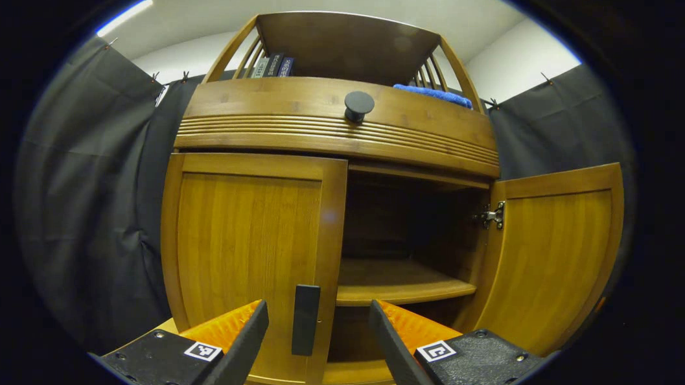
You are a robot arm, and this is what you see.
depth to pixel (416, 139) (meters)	0.30
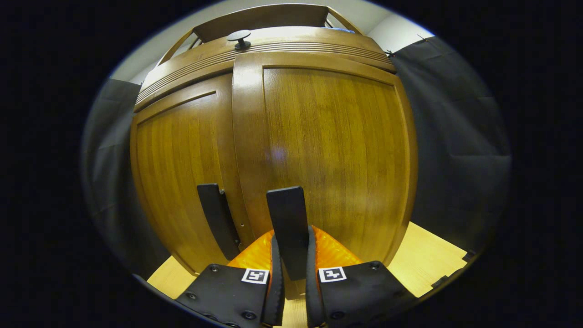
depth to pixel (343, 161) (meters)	0.19
